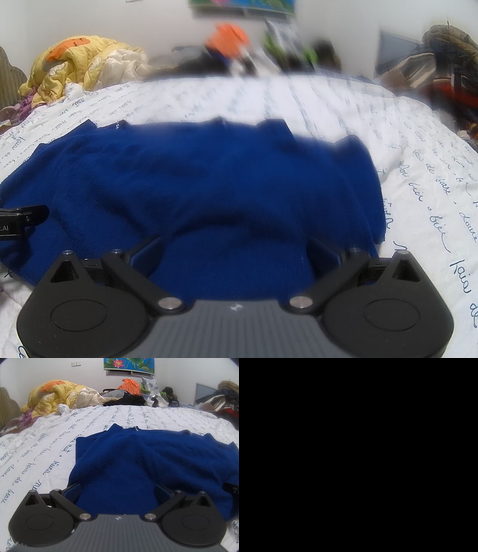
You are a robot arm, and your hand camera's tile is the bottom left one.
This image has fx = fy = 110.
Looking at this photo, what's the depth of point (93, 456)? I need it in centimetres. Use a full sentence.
The camera sees point (93, 456) at a depth of 17.0 centimetres.

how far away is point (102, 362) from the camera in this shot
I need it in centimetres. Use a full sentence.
From where the picture was taken, point (102, 362) is about 150.7 centimetres away.

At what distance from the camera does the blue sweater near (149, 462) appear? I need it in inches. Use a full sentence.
The estimated depth of the blue sweater near (149, 462) from the camera is 6.6 inches.

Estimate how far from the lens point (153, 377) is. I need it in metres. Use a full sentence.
Along the camera's viewing axis, point (153, 377) is 2.003 metres out.

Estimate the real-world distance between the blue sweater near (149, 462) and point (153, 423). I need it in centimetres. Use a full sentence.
The straight-line distance between the blue sweater near (149, 462) and point (153, 423) is 25.4 centimetres.

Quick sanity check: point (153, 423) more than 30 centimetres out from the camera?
yes

